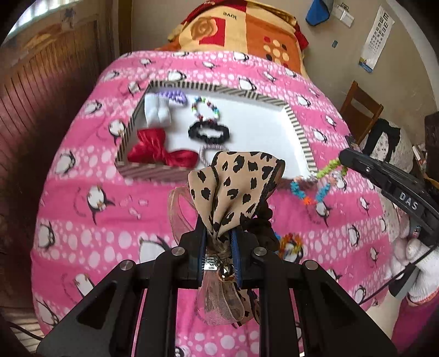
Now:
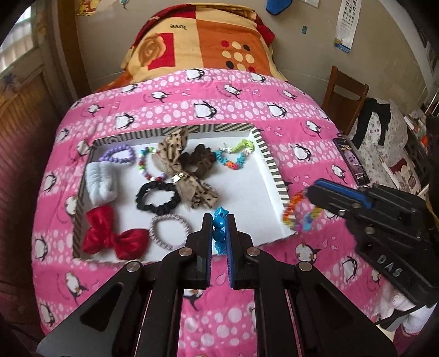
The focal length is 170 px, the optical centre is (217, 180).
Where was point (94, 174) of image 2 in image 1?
[153, 101]
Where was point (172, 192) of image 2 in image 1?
[221, 132]
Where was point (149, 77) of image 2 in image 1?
[200, 50]
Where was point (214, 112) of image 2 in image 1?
[255, 88]
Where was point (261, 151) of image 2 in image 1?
[291, 122]
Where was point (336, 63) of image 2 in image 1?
[357, 79]
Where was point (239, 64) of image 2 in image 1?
[276, 59]
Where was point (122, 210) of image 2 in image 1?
[172, 136]
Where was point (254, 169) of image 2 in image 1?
[284, 135]
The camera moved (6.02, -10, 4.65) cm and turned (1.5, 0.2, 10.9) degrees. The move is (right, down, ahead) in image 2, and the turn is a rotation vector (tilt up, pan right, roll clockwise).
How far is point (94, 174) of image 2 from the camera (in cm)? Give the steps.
In image 1: (153, 101)
Lens distortion: too large to triangulate
Depth ≈ 21.9 cm
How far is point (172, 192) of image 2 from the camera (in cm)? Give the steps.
In image 1: (221, 132)
Lens distortion: small
Corrected for the turn = (221, 132) rotated by (-1.5, -0.2, -10.9) degrees = (212, 137)
Disparity in y = 137 - 192 = -55 px
Pixels from centre = 137 - 180 = -43 px
Depth = (focal length * move down - pixels from centre * move ahead) / disparity = (170 * (-10) - (-43) * 4.65) / (-55) = (-1700 - (-199.95)) / (-55) = -1500.05 / (-55) = 27.3 cm
